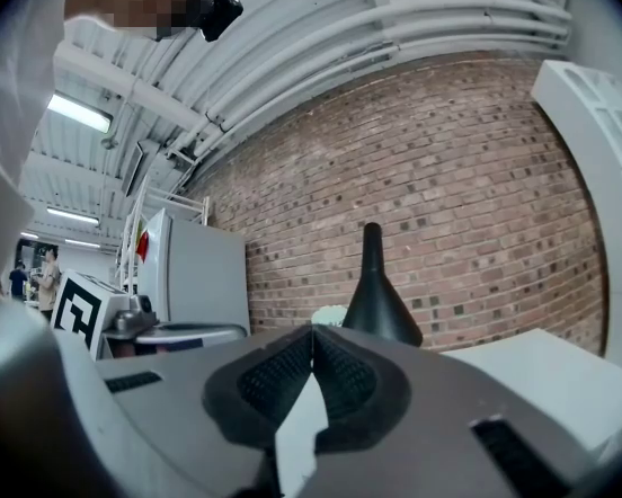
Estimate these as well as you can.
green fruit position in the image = green fruit not found
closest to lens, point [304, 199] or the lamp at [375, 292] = the lamp at [375, 292]
